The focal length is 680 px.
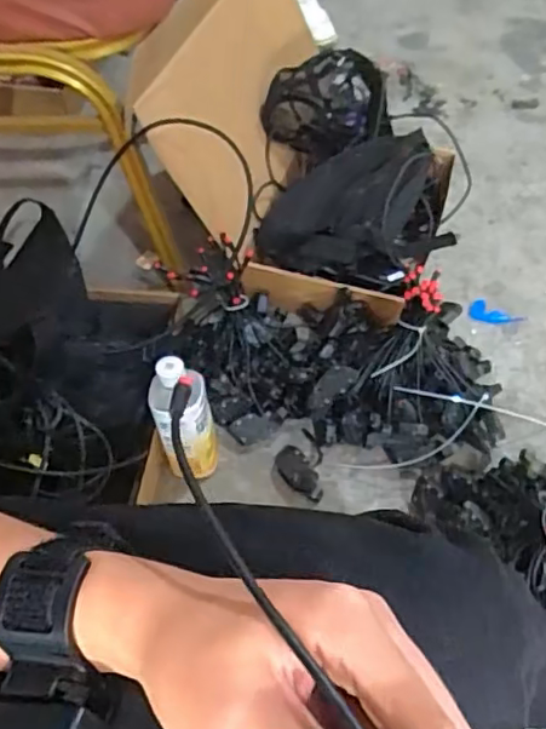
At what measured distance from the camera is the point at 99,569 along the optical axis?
259mm

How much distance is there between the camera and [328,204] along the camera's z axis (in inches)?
41.02

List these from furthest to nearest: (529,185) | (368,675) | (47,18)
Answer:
(529,185) → (47,18) → (368,675)

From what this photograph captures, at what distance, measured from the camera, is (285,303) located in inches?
40.50

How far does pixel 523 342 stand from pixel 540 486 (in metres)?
0.275

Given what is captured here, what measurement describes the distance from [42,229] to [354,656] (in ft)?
2.873

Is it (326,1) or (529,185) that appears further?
(326,1)

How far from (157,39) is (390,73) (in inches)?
27.28

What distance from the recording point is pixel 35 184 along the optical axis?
1.231 metres

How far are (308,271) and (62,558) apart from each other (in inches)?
30.63

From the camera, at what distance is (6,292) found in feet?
3.121

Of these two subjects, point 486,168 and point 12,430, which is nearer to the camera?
point 12,430

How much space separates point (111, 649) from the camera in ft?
0.793

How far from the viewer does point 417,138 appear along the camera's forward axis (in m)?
0.952

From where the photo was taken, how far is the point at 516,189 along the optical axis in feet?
3.969

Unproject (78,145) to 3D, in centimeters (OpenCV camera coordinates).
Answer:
(-34.9, -39.4, 124.7)

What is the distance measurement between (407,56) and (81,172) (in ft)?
2.389

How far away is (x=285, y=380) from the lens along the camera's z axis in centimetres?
94.3

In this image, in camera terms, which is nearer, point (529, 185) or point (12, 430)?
point (12, 430)

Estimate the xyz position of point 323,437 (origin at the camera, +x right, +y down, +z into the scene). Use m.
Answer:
(0.068, 0.097, 0.891)

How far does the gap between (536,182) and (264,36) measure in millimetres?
560

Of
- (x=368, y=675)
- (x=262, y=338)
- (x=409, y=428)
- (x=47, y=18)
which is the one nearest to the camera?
(x=368, y=675)

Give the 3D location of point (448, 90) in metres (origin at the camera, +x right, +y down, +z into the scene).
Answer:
(0.357, -0.555, 1.360)
